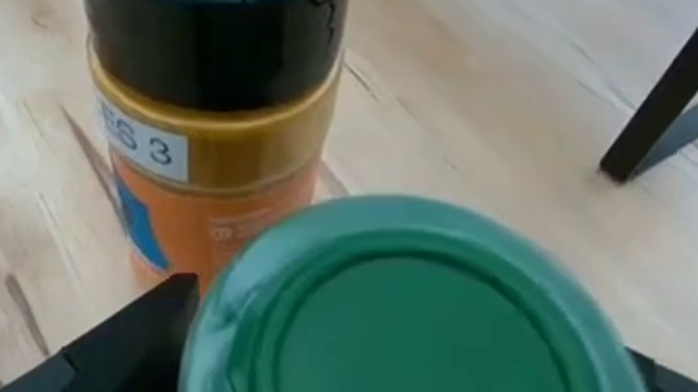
The green-lidded jar near 416,367 is the target. Which way does the black-lidded jar near 222,62 have to move in the image to reach it, right or left?
Answer:
Right.
Moving the green-lidded jar near 416,367 so it sits at the black-lidded jar near 222,62: farther from the camera, or closer to the camera?
Answer:
Farther.
To get the black-lidded jar near 222,62 onto the green-lidded jar near 416,367, is the required image direction down or up?
Answer:
Down.
